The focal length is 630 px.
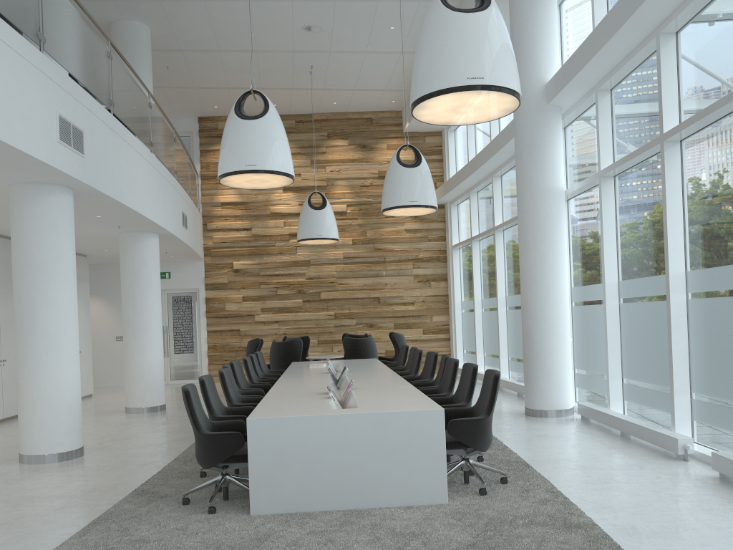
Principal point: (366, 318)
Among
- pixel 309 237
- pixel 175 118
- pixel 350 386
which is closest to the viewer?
pixel 350 386

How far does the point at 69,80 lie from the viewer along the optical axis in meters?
6.81

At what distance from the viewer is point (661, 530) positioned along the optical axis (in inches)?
162

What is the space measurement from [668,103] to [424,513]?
4.79 m

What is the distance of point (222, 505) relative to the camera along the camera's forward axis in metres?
5.06

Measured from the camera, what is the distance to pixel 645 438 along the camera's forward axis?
6.61 metres

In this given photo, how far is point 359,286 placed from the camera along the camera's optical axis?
52.8 feet

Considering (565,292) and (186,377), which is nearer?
(565,292)

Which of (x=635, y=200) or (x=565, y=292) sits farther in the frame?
(x=565, y=292)

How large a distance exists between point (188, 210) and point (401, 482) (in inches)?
389

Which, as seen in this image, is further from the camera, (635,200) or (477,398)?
(477,398)

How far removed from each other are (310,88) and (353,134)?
206cm

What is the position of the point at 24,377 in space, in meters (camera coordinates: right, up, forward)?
(-3.77, -0.64, 6.99)

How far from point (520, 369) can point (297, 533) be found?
8.47 metres

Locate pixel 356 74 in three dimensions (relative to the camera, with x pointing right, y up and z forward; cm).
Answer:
(-22, 524, 1359)

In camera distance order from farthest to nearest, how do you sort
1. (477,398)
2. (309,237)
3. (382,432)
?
(309,237) → (477,398) → (382,432)

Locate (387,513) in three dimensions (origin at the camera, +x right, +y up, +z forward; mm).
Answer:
(155, -1429, 4658)

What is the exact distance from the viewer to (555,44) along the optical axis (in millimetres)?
8789

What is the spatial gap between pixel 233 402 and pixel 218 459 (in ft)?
5.58

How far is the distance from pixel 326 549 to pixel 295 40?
1035cm

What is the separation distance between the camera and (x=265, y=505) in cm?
476

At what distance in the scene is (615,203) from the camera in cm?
800

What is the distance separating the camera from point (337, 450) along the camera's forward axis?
4.80m
